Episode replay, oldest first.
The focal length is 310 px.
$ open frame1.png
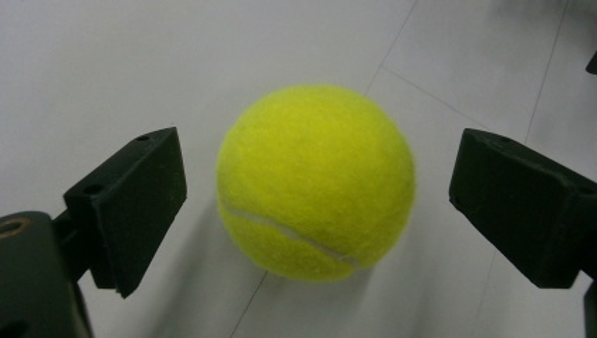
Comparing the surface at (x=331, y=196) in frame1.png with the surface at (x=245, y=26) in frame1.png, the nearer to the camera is the surface at (x=331, y=196) in frame1.png.
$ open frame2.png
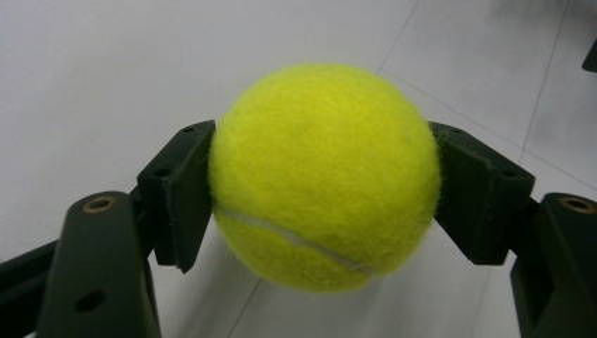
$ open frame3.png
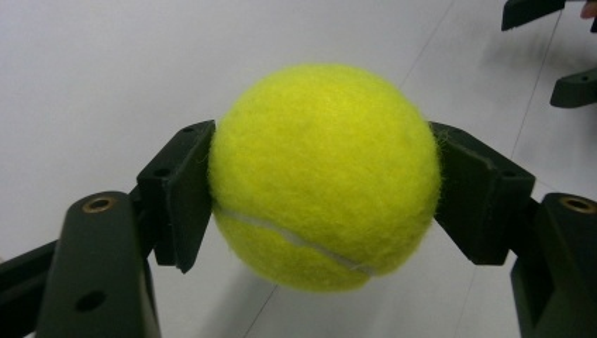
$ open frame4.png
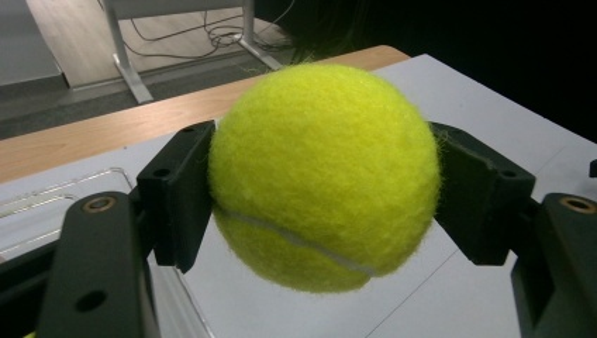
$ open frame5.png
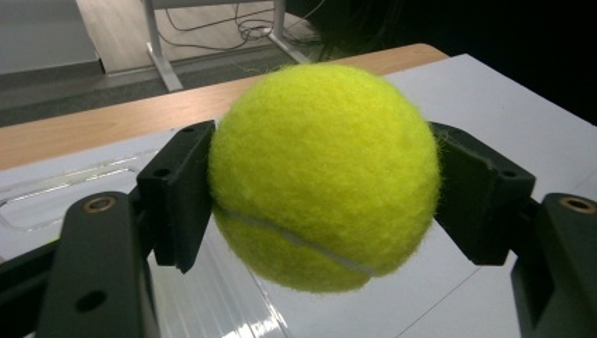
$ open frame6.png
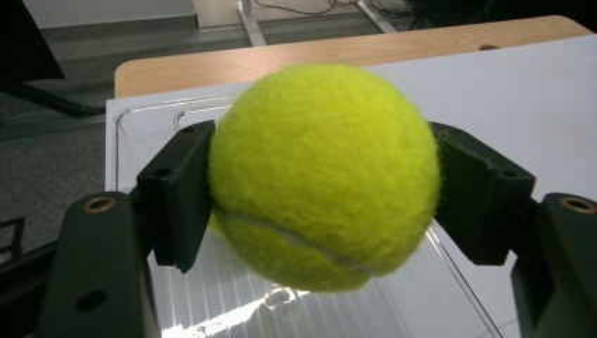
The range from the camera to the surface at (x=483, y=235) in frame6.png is 0.08m.
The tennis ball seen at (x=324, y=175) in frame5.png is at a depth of 0.08m.
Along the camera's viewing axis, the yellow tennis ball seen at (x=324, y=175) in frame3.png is 0.08m out.
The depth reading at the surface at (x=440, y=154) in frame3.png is 0.10m.
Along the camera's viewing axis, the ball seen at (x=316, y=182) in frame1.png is 0.08m out.
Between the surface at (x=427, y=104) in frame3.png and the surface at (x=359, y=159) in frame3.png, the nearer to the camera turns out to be the surface at (x=359, y=159) in frame3.png.
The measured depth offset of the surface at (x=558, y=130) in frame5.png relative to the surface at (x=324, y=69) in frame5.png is 0.39m.
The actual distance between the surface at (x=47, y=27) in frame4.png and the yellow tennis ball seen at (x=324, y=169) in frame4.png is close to 2.64m.
